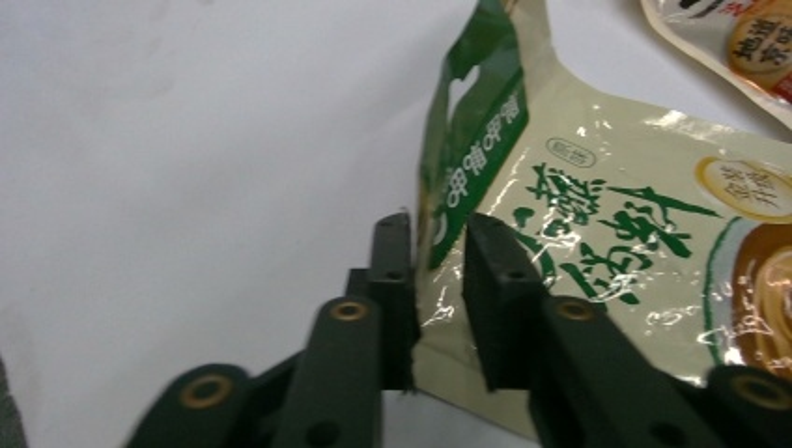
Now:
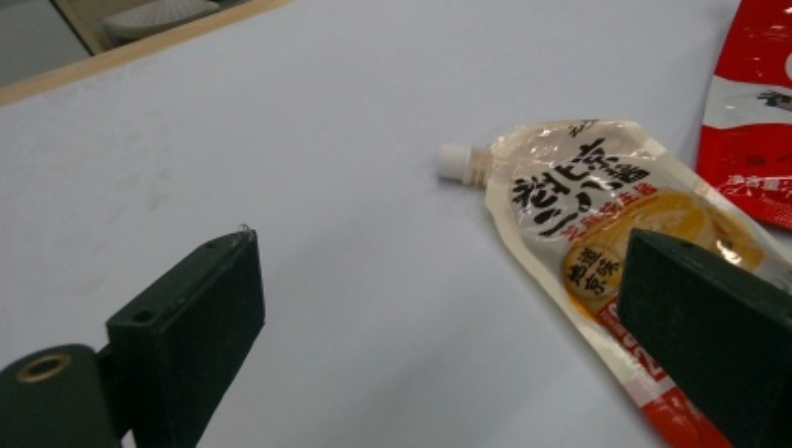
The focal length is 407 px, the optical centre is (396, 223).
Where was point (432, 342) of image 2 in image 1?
[595, 126]
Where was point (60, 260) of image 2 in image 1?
[101, 64]
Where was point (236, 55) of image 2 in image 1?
out of view
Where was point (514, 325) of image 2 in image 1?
[678, 107]
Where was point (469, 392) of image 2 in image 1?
[649, 169]
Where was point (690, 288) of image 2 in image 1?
on the gripper
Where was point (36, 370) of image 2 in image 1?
on the gripper
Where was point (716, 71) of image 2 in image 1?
out of view
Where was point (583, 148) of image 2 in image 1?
out of view
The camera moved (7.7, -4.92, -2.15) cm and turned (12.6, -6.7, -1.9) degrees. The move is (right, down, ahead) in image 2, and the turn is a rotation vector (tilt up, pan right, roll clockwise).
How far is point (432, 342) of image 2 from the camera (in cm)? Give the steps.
Match in image 1: (595, 126)
Lens distortion: small
With the camera's turn undone = (595, 126) rotated by (-12.6, 6.7, 1.9) degrees = (653, 222)
Parallax in x = 653 − 432 = 221 px
Pixels from centre = 653 − 396 = 257 px
Depth = (focal length × move right − pixels from centre × move ahead) / parallax = (407 × 7.7 − 257 × (-2.15)) / 221 = (3133.9 − (-552.55)) / 221 = 3686.45 / 221 = 16.7 cm
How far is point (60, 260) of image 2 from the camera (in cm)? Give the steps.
Match in image 1: (101, 64)
Lens distortion: small
With the camera's turn undone = (101, 64) rotated by (-12.6, 6.7, 1.9) degrees = (185, 160)
Parallax in x = 185 − 60 = 125 px
Pixels from centre = 185 − 396 = -211 px
Depth = (focal length × move right − pixels from centre × move ahead) / parallax = (407 × 7.7 − (-211) × (-2.15)) / 125 = (3133.9 − 453.65) / 125 = 2680.25 / 125 = 21.4 cm
